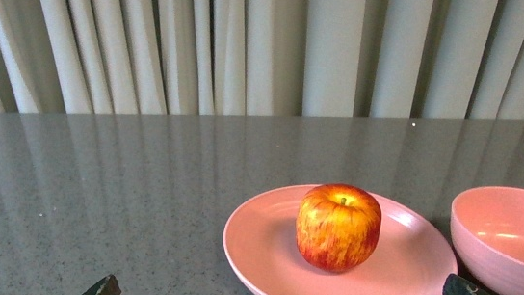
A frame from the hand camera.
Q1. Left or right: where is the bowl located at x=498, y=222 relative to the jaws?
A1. right

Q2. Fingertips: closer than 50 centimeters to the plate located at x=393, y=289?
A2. yes

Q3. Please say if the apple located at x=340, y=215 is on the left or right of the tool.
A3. right

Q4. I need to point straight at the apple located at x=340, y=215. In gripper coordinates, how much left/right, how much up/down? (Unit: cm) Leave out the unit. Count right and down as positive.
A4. (6.7, 8.8)

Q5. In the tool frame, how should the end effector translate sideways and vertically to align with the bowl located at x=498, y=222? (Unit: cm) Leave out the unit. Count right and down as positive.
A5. (23.7, 13.1)

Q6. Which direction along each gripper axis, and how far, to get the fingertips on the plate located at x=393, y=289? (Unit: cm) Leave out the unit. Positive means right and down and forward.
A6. (11.4, 14.7, 15.3)

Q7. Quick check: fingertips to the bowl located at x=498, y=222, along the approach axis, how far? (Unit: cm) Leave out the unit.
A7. 22.6

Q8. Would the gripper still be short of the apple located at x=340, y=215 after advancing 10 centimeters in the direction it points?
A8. yes

